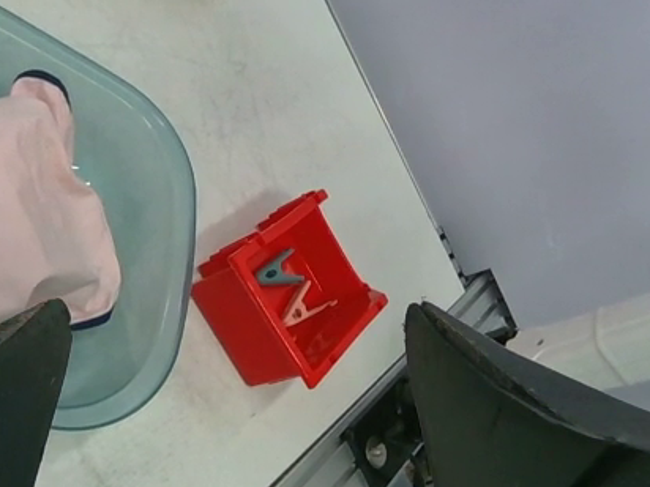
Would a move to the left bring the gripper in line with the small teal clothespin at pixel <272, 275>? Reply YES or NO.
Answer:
NO
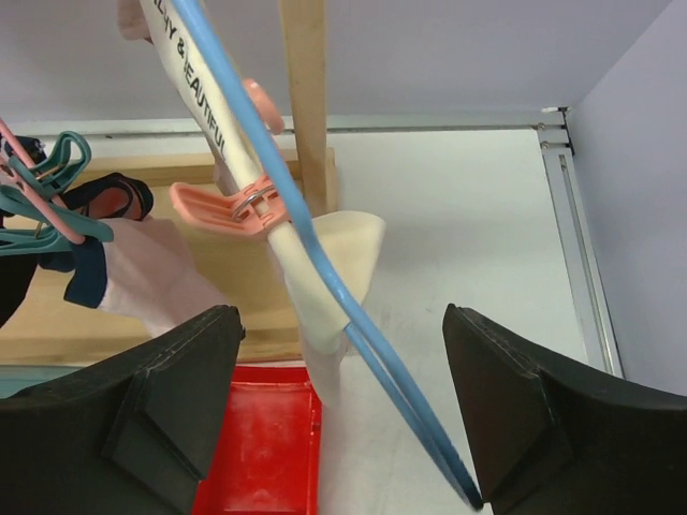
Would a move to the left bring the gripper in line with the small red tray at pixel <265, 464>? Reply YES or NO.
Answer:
YES
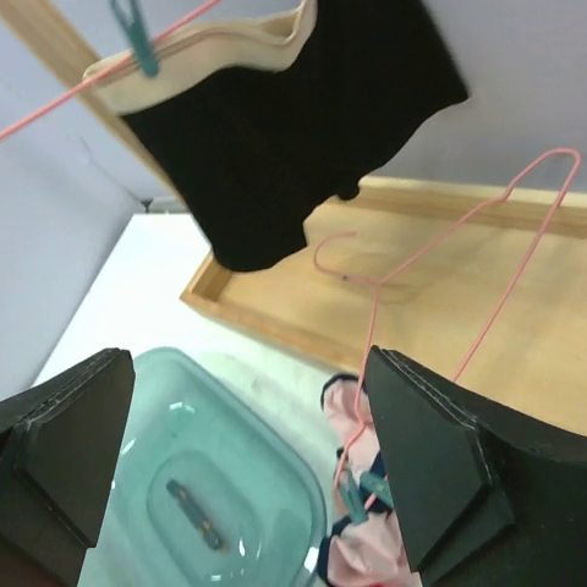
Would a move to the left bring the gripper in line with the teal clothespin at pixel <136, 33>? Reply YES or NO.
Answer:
YES
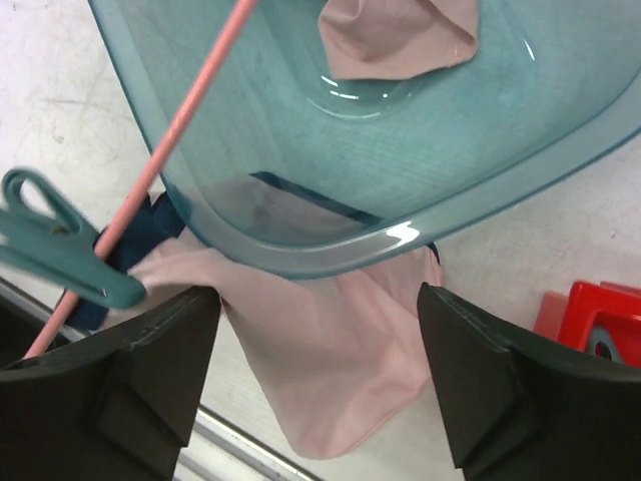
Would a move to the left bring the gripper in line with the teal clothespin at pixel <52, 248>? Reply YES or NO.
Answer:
YES
